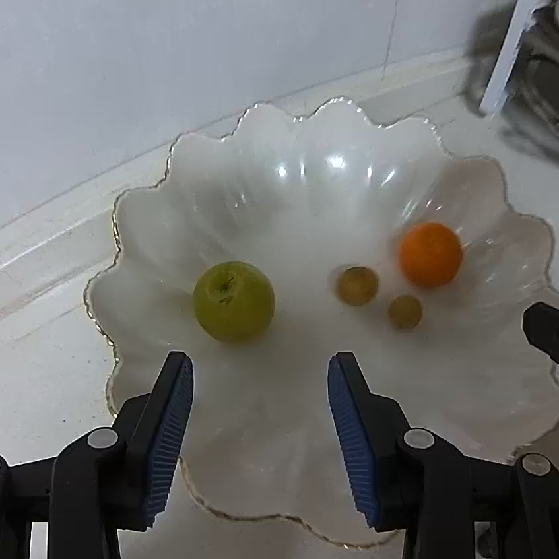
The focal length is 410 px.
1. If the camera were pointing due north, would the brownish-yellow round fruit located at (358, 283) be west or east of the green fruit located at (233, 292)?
east
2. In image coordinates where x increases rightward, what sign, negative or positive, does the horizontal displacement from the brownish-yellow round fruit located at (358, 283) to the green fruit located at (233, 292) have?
negative
